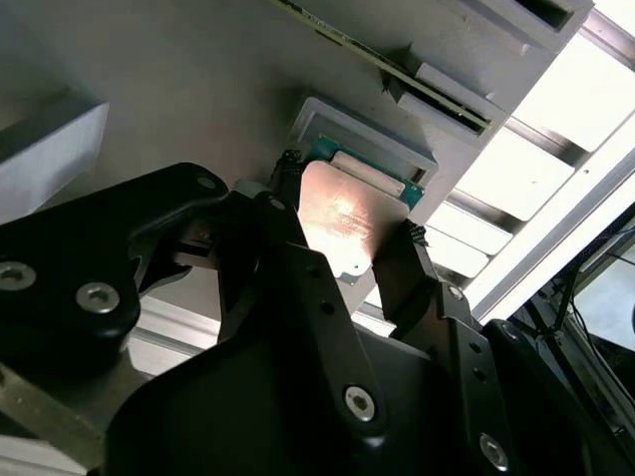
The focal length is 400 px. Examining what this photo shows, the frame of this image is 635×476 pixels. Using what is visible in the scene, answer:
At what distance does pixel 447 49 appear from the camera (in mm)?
141

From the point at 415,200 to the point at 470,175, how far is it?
4.7 centimetres

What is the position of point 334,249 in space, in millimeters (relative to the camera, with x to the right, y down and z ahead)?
(7, 4, 154)

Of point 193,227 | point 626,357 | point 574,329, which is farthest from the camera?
point 626,357

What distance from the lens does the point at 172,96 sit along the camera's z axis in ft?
0.499

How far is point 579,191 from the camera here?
181 mm

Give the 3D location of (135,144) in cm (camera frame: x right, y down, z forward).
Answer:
(-7.5, -3.9, 16.3)

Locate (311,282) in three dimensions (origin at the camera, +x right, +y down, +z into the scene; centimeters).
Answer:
(-0.1, 0.9, 8.3)

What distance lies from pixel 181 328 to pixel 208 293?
0.041 meters

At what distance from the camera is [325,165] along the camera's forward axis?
135 millimetres

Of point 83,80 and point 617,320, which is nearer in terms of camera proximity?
point 83,80

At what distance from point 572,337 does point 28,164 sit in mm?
1243

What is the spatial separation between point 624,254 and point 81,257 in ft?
4.323

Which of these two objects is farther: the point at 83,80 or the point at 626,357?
the point at 626,357

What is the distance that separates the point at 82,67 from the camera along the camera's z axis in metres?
0.147

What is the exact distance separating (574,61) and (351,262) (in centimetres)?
11.4

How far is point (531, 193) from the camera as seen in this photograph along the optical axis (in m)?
0.182

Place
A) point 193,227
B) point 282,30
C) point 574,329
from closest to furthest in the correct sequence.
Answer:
point 193,227, point 282,30, point 574,329

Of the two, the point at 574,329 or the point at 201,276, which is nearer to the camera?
the point at 201,276

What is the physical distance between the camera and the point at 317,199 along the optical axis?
0.142 meters

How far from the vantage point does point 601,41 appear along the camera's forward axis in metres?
0.146

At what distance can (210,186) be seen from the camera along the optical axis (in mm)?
106
